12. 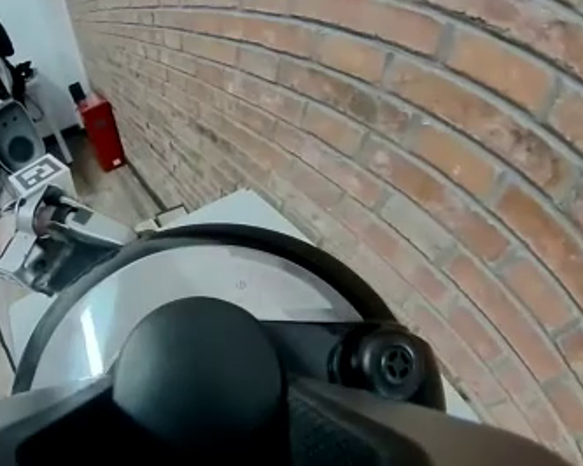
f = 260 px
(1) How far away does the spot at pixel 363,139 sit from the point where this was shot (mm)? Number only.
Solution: 399
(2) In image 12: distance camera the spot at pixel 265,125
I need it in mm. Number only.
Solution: 532
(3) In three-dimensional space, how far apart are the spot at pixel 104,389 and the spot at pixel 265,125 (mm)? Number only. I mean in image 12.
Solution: 540
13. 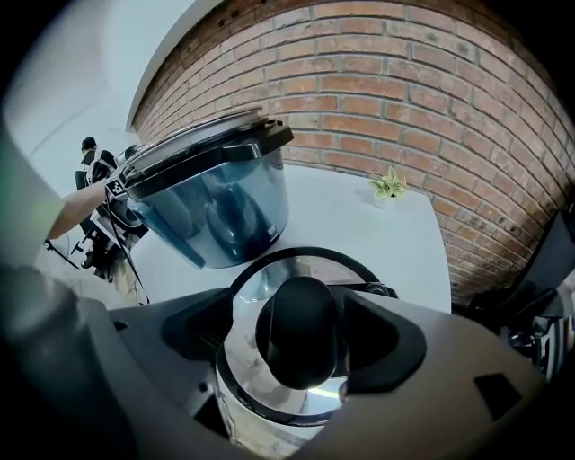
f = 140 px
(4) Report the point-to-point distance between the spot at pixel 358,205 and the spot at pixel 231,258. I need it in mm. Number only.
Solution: 297
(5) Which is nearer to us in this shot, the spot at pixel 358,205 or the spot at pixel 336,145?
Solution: spot at pixel 358,205
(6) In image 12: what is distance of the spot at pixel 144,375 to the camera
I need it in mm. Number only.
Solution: 77
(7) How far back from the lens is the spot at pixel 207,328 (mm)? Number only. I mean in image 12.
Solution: 92
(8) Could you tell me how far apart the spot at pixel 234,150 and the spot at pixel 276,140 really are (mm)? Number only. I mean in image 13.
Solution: 39
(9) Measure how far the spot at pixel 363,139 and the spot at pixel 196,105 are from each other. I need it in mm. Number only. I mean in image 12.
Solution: 505
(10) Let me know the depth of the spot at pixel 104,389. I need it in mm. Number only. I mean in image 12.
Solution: 69
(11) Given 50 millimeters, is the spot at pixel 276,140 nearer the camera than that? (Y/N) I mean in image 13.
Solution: N.
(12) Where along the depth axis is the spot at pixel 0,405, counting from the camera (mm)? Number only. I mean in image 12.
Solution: 37
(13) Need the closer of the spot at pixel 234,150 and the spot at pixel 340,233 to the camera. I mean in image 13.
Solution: spot at pixel 234,150
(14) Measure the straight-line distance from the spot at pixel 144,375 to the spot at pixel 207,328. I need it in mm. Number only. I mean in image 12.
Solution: 30
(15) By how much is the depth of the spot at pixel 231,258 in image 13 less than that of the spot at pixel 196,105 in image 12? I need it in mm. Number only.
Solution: 481
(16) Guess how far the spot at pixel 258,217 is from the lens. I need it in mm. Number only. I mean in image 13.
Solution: 183
